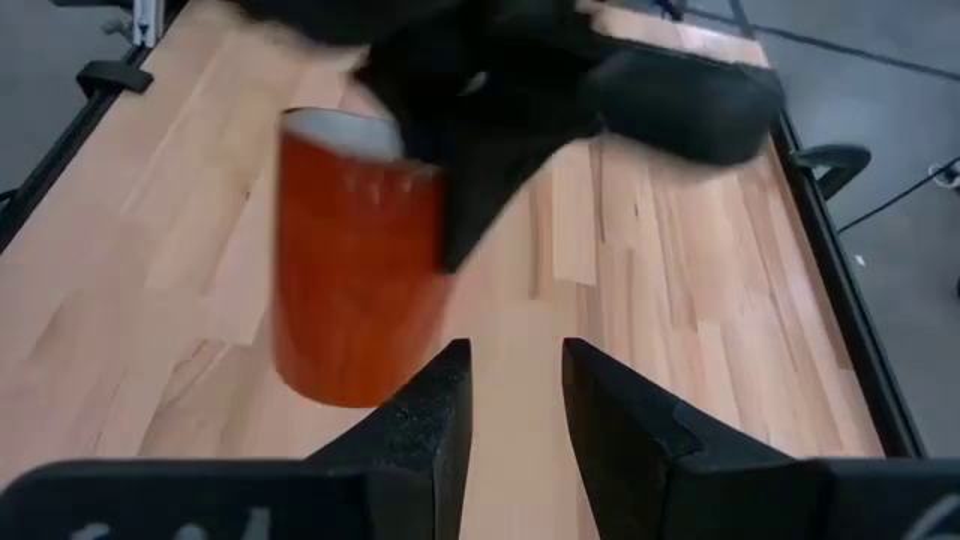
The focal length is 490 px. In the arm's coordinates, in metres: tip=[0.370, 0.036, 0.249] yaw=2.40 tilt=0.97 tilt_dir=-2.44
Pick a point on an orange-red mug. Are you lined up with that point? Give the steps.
Orange-red mug: at (353, 257)
Spot straight below the gripper: (420, 523)
Error right in the picture ≈ -0.048 m
Error up in the picture ≈ 0.069 m
Picture right, in the arm's axes = (cos(yaw), sin(yaw)) = (cos(2.40), sin(2.40)) = (-0.737, 0.675)
Picture up, in the arm's axes = (-sin(yaw), cos(yaw)) = (-0.675, -0.737)
Move = error right × picture right + error up × picture up = -0.048 × (-0.737, 0.675) + 0.069 × (-0.675, -0.737) = (-0.011, -0.083) m
Target = tip + move = (0.370, 0.036) + (-0.011, -0.083) = (0.359, -0.047) m
Length of the move = √((-0.011)² + (-0.083)²) = 0.084 m
Lined up (within 0.02 m)? 0.084 ≥ 0.02, so no
